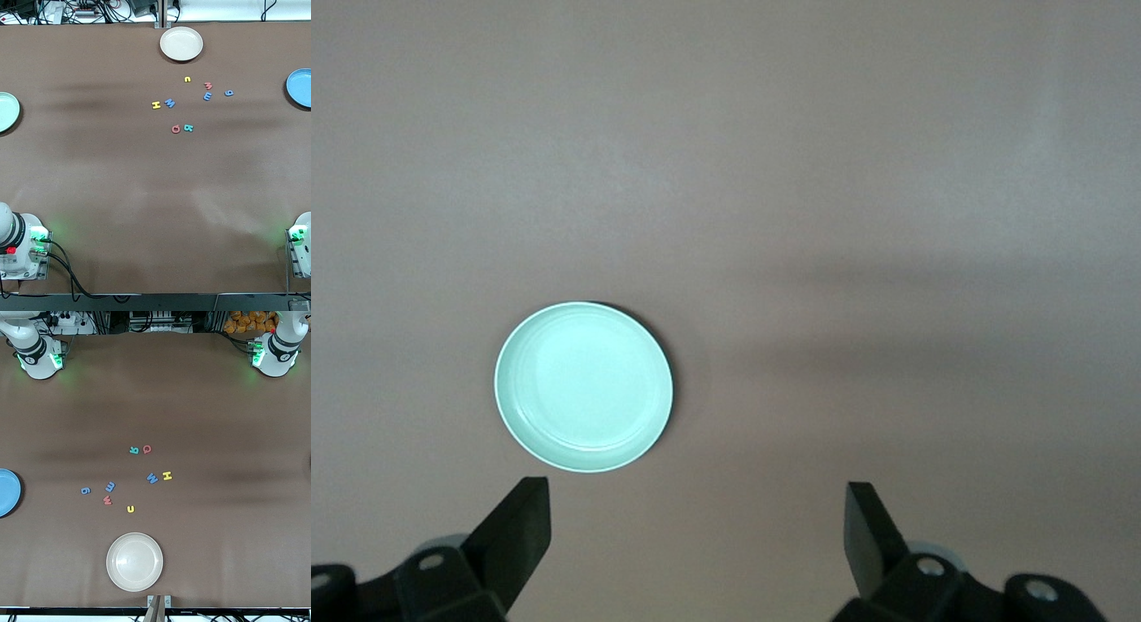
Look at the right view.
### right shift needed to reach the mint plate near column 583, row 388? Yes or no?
no

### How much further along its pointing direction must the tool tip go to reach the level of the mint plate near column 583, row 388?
Only counting the approach direction, the mint plate near column 583, row 388 is forward of the fingertip plane by 16.3 in.

